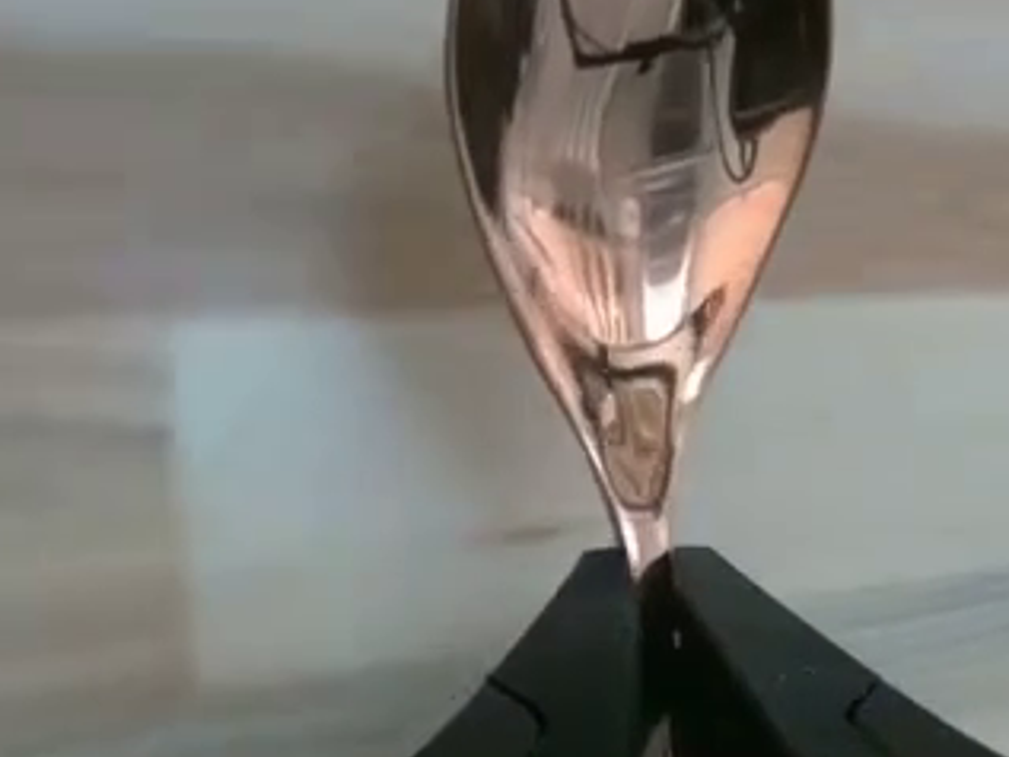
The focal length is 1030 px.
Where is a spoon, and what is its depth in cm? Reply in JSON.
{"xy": [638, 46], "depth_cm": 10.2}
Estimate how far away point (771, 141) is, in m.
0.105
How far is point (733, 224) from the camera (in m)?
0.105
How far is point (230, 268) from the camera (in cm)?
12.7
